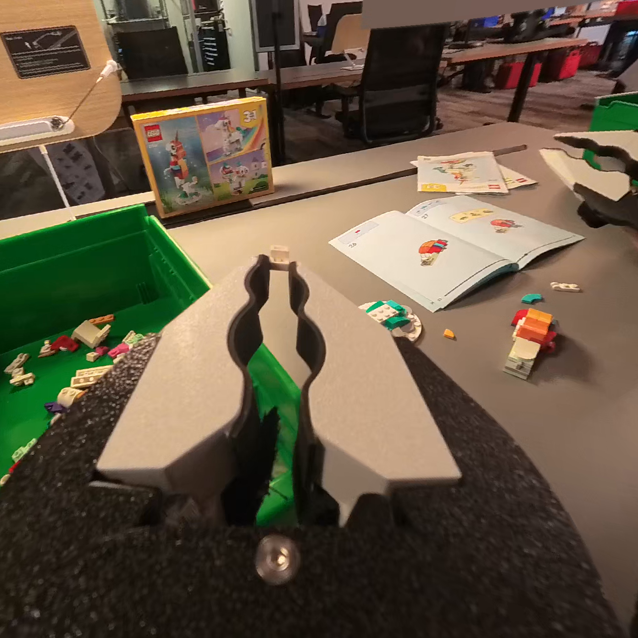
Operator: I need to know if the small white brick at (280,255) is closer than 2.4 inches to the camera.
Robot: no
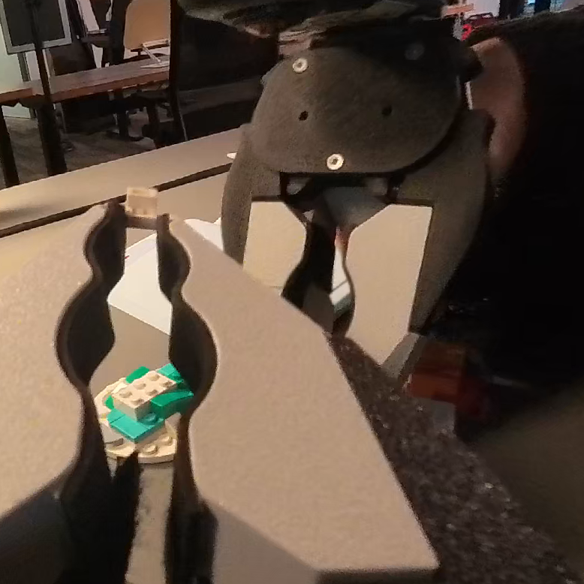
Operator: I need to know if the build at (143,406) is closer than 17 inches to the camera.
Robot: yes
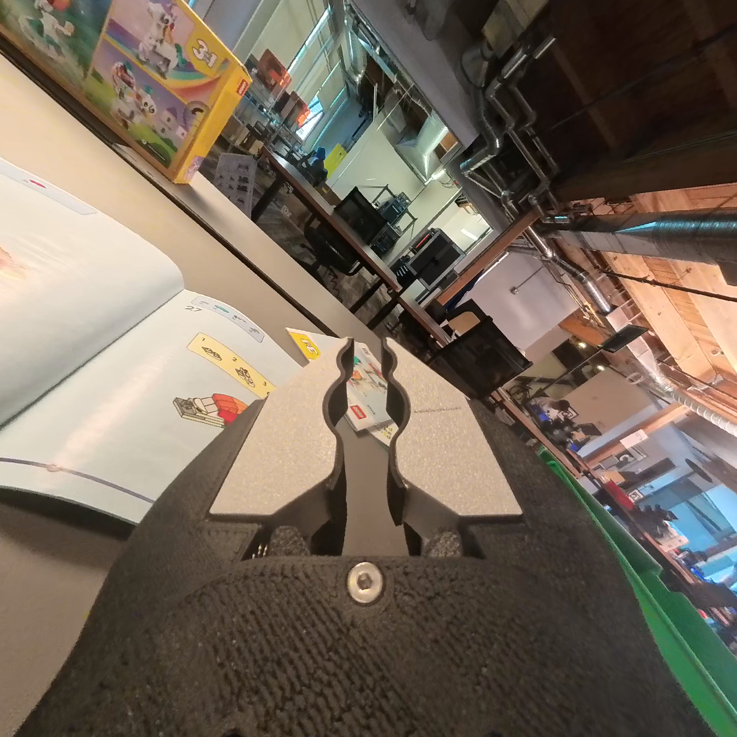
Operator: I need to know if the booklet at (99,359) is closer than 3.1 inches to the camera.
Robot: no
